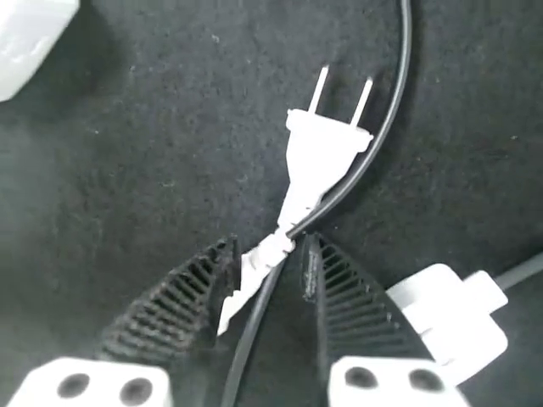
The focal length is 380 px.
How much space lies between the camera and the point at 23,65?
128 millimetres

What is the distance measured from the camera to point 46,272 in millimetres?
159

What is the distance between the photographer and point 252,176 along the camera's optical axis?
0.132m

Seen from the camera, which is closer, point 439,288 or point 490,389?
point 439,288

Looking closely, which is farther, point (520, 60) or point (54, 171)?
point (54, 171)

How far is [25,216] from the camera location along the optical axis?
15.3 cm

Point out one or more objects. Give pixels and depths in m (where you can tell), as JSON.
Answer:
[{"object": "black cable", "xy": [373, 144]}, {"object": "white block", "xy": [25, 35], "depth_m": 0.120}, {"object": "white two-prong plug", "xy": [327, 147], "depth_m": 0.120}]

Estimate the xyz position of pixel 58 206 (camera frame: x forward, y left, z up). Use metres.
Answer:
(0.149, 0.080, -0.003)

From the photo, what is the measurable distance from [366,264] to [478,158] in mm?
49

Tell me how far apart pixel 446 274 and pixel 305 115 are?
65mm

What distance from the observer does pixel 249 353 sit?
150 mm

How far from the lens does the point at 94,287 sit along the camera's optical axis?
15.7 centimetres

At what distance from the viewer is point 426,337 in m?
0.117

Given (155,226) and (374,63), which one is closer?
(374,63)

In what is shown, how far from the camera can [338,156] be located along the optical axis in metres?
0.120

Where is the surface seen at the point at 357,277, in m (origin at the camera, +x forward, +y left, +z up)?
(0.106, -0.025, -0.022)

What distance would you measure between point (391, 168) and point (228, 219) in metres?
0.058

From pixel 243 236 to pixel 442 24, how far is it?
90 mm
